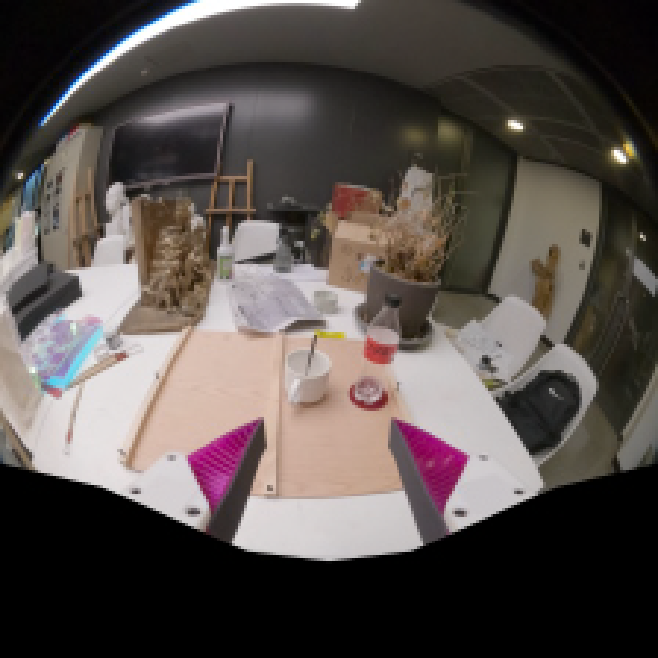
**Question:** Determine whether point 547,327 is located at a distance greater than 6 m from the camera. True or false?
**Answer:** False.

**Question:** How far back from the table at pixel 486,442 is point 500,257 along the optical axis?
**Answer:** 2.91 m.

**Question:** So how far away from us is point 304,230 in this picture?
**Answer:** 2.17 m.

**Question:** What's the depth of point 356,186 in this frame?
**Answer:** 2.03 m.

